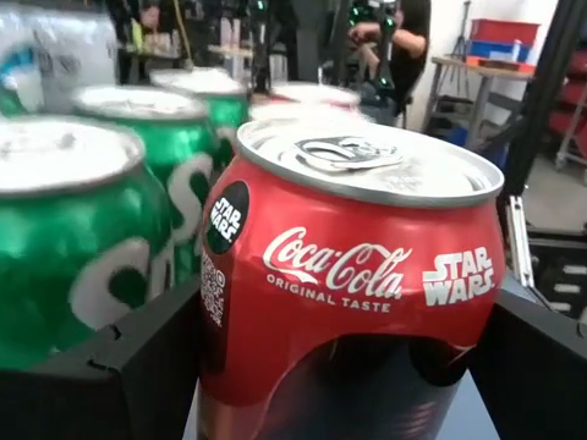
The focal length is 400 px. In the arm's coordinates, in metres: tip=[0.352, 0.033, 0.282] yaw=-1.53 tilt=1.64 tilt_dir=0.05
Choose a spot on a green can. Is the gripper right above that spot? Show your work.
Green can: at (28, 238)
Spot straight below the gripper: (331, 293)
Offset right in the picture ~ -0.069 m
Offset up in the picture ~ -0.020 m (measured in the arm's xy plane; from this camera angle, the point appears above the landing spot)
Picture right, in the arm's axes = (cos(yaw), sin(yaw)) = (cos(-1.53), sin(-1.53)) = (0.041, -0.999)
Picture up, in the arm's axes = (-sin(yaw), cos(yaw)) = (0.999, 0.041)
Move = offset right * picture right + offset up * picture up = -0.069 * (0.041, -0.999) + (-0.020) * (0.999, 0.041) = (-0.023, 0.068) m
Goal = tip + move = (0.352, 0.033) + (-0.023, 0.068) = (0.329, 0.101) m
Length of the move = sqrt((-0.023)**2 + 0.068**2) = 0.072 m
Lined up (within 0.02 m)? 0.072 >= 0.02, so no
